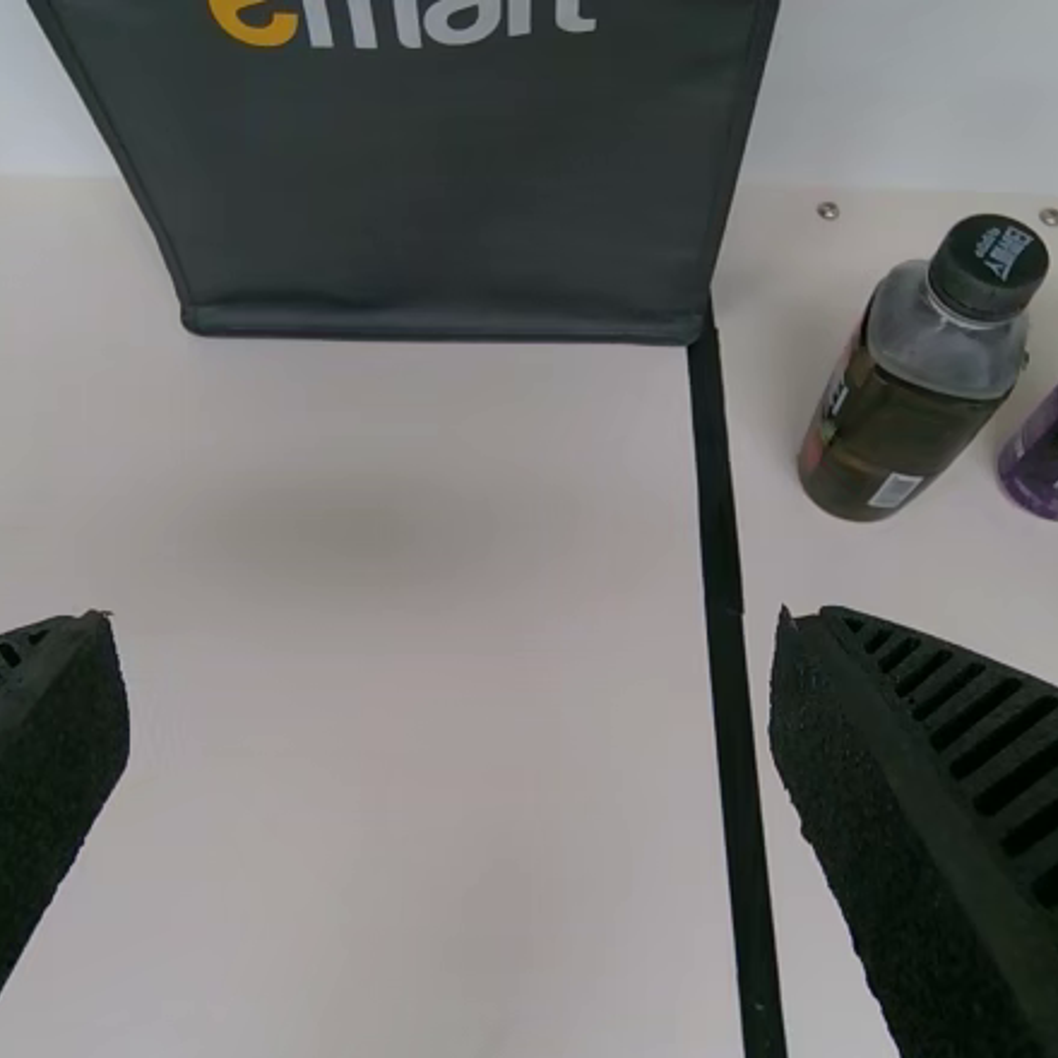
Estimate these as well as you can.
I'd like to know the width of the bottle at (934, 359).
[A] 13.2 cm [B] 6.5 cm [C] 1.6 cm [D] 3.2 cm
B
